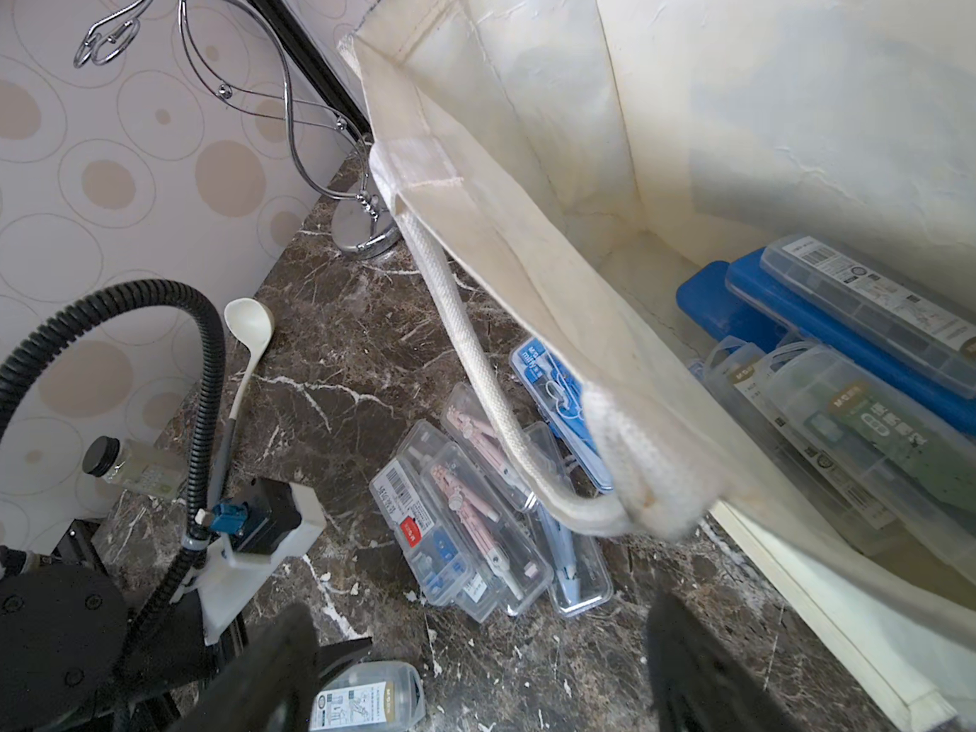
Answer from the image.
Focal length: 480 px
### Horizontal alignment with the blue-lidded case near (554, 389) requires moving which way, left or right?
Right.

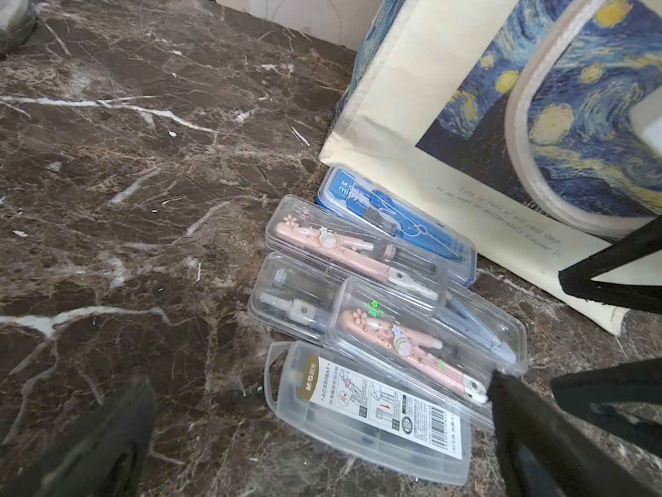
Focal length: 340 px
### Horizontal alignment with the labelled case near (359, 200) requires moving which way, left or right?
Right.

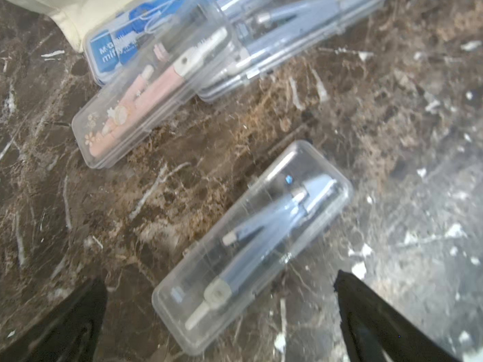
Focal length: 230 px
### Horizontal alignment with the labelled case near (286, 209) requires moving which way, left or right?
Right.

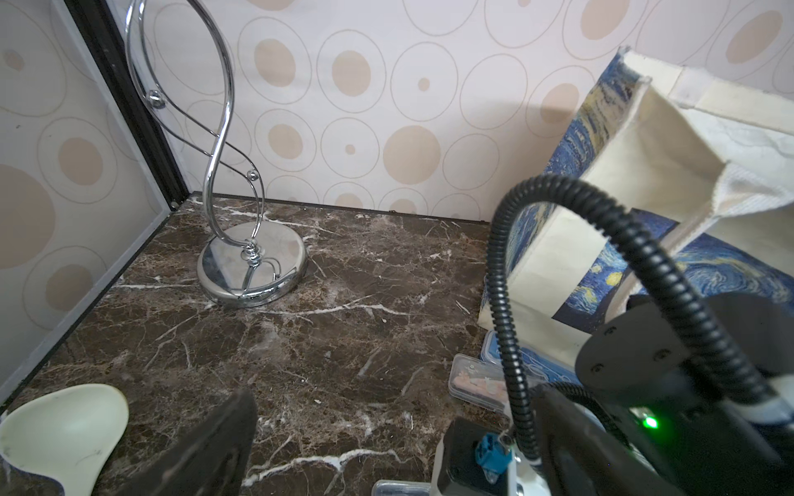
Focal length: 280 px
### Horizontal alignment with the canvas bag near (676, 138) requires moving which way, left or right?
Right.

